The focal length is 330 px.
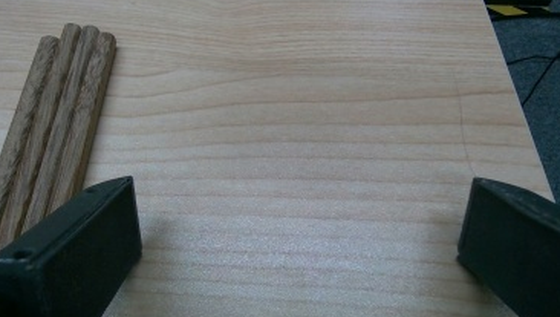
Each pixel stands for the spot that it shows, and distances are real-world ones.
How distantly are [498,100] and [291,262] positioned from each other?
0.315 feet

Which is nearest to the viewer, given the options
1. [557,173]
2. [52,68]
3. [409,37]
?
[52,68]

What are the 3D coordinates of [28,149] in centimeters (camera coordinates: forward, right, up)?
(10.2, -8.0, 0.3)

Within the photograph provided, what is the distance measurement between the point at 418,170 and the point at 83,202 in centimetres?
9.6

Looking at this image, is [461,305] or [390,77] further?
[390,77]

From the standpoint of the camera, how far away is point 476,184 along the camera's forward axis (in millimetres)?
78

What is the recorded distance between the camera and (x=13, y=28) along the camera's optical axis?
0.446ft

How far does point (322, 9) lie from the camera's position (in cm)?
14.5

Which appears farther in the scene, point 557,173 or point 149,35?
point 557,173

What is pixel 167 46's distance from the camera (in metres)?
0.133

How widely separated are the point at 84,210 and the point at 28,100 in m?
0.072

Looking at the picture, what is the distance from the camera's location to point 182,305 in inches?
3.47

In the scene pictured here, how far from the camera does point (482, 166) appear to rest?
111 millimetres

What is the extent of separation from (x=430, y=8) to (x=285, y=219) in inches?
4.49

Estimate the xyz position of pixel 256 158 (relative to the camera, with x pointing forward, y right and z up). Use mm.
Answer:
(110, -8, 0)

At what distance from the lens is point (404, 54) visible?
133mm

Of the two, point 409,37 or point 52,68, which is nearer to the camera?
point 52,68

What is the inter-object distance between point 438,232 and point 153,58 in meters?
0.118

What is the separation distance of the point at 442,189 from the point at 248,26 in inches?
3.81

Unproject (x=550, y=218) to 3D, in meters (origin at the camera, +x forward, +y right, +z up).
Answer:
(0.063, 0.050, -0.011)

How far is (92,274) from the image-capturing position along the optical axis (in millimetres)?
65

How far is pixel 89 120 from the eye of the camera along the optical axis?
0.355ft

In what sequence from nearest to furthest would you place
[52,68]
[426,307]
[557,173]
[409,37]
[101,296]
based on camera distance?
[101,296] → [426,307] → [52,68] → [409,37] → [557,173]
